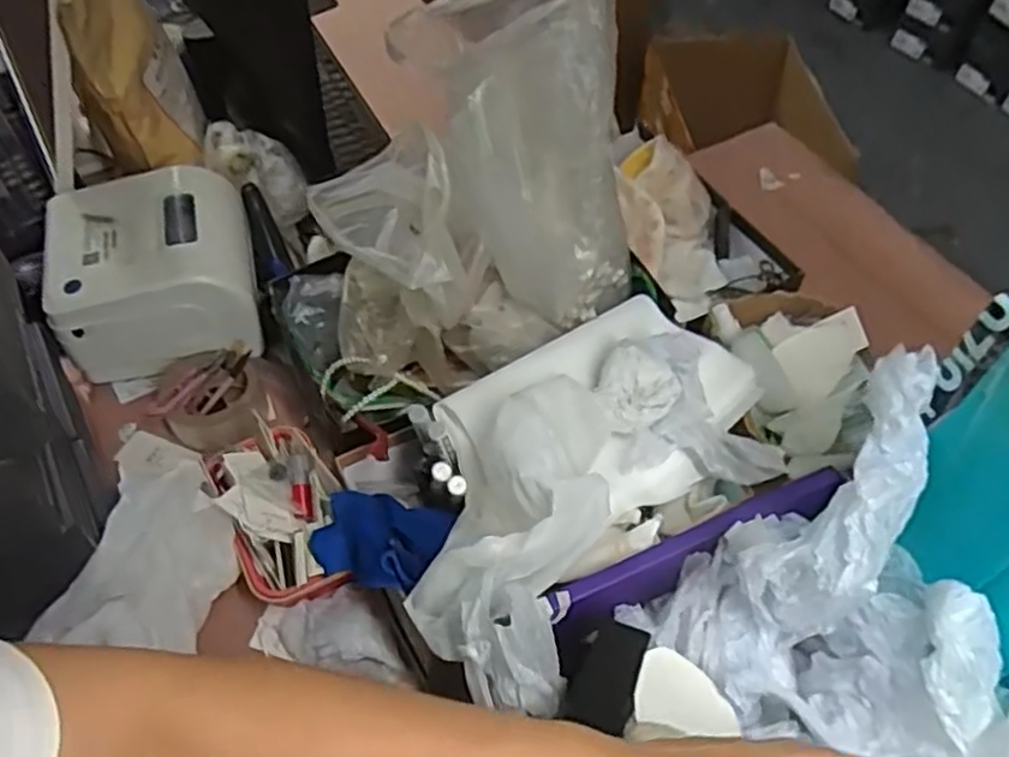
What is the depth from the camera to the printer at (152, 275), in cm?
83.0
